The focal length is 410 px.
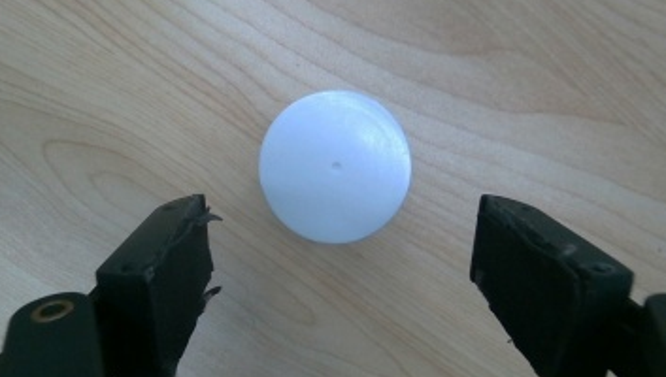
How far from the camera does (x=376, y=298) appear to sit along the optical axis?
163 mm

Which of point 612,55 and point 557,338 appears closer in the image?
point 557,338

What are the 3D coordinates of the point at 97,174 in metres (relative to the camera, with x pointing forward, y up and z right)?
(0.151, 0.005, -0.090)

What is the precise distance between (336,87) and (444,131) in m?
0.045

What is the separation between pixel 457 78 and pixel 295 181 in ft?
0.295

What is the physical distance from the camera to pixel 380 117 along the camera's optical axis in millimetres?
107

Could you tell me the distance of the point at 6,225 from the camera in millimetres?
149

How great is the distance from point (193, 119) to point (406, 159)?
0.285 feet

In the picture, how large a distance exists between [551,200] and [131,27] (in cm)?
17.6

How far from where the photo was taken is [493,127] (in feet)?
0.538

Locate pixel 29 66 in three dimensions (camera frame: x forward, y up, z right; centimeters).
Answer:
(14.7, 4.6, -11.4)

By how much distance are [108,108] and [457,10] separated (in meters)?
0.138

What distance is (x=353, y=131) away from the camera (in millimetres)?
107

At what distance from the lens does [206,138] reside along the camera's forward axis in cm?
15.4

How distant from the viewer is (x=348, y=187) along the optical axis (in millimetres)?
107

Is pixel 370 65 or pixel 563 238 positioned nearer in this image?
pixel 563 238

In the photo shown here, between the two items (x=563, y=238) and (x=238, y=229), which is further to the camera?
(x=238, y=229)

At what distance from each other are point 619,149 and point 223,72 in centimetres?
15.8

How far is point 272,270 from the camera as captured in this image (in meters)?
0.159

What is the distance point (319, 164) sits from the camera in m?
0.106

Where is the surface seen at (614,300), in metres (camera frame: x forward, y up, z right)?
(0.068, -0.018, 0.045)
